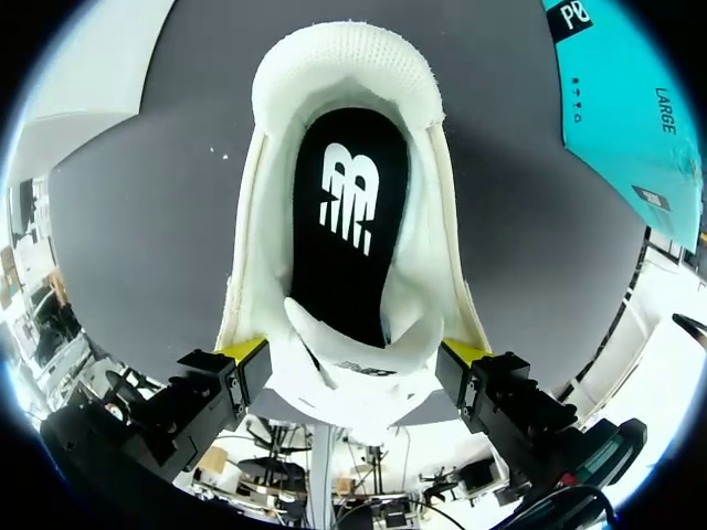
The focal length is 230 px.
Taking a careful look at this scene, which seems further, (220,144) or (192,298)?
(192,298)

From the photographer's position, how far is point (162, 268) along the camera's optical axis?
17.7 cm

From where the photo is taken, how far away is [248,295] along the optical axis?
9.1 centimetres

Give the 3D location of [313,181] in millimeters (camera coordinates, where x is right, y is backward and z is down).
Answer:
(-21, -116, -41)

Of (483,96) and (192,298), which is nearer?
(483,96)

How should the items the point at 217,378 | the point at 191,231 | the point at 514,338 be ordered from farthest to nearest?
1. the point at 514,338
2. the point at 191,231
3. the point at 217,378

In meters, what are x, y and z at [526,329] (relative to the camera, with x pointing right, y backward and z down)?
(0.207, -0.216, 0.084)

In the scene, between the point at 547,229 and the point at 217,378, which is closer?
the point at 217,378

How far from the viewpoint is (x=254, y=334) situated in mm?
96

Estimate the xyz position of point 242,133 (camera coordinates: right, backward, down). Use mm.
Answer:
(-80, -137, -91)

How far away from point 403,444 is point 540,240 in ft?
7.544

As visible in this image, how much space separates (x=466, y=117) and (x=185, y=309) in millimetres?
310

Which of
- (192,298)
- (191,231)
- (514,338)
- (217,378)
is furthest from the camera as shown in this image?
(514,338)

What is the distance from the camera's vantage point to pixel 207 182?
0.149 metres

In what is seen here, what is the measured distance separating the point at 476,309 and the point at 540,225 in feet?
0.341

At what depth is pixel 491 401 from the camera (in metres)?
0.055

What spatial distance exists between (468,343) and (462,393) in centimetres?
2.4

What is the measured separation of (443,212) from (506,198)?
0.124m

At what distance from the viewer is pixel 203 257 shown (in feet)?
0.569

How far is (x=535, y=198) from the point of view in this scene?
0.516ft

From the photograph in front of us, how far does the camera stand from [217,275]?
180 mm

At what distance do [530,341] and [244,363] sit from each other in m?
0.317

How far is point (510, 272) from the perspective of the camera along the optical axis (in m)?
0.185
